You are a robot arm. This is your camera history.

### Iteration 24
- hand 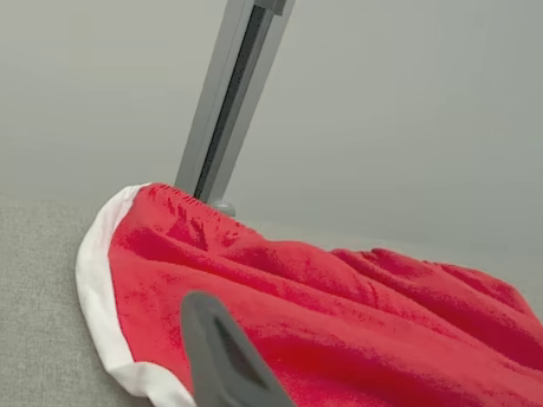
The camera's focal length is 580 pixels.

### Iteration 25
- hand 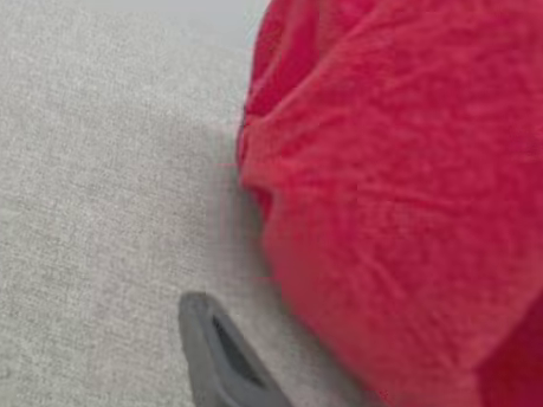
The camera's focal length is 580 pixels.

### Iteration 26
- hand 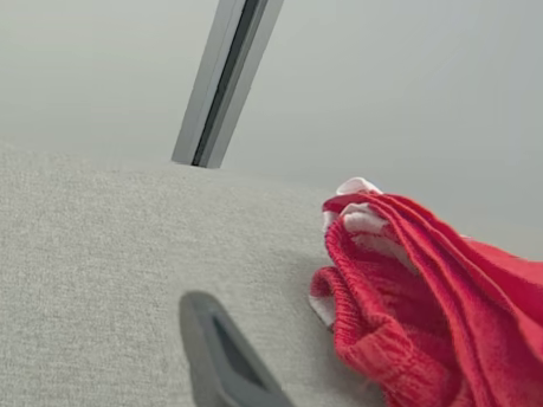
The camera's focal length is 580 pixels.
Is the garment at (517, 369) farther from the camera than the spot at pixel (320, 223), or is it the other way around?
the spot at pixel (320, 223)
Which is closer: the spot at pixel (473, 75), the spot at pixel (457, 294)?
the spot at pixel (457, 294)
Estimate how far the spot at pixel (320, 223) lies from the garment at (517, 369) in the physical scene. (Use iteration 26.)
7.0 inches
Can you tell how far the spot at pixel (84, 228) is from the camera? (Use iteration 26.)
11.9 inches
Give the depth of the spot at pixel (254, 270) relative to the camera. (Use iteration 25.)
8.1 inches
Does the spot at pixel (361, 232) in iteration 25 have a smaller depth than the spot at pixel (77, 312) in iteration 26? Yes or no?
yes
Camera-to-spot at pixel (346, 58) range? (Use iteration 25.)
6.7 inches
